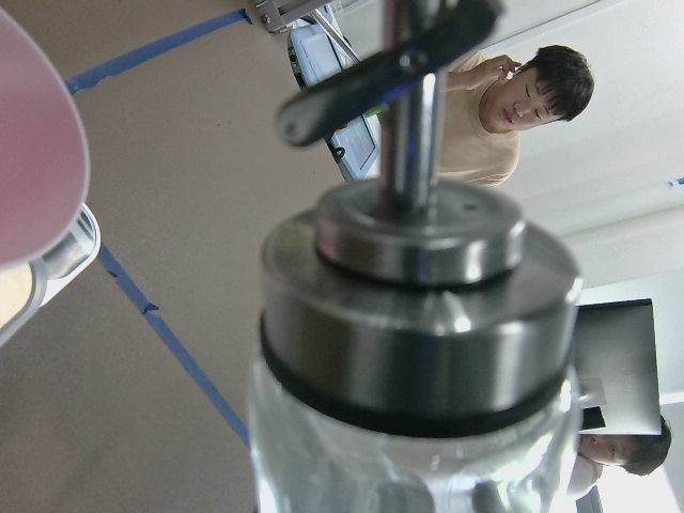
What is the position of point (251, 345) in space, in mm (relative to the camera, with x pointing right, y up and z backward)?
(-73, -73, -394)

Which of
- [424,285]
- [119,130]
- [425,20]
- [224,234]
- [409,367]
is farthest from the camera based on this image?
[224,234]

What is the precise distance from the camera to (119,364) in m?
0.278

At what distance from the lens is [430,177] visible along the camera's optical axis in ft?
0.772

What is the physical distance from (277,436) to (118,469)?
9.2 centimetres

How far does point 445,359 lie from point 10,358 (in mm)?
196

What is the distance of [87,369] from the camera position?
0.259 m

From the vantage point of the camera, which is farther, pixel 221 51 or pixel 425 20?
pixel 221 51

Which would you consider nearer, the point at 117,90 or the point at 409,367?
the point at 409,367

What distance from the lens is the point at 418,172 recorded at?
8.96 inches

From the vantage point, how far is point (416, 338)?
0.201 m

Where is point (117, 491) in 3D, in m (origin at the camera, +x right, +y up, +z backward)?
(-0.118, -0.123, -0.257)

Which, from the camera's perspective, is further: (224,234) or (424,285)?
(224,234)

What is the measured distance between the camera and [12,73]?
138 millimetres

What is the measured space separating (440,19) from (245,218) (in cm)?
28.3

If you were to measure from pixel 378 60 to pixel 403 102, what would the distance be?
21 mm

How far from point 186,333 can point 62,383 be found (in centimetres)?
9.4

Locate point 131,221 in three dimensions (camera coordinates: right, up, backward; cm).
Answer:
(-13.5, 2.1, -31.5)

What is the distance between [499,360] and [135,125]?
279mm

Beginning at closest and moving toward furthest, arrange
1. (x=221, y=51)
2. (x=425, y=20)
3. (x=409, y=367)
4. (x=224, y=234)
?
(x=425, y=20) < (x=409, y=367) < (x=224, y=234) < (x=221, y=51)

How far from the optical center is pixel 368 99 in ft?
0.645

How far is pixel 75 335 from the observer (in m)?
0.258

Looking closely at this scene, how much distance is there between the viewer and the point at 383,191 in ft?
0.796
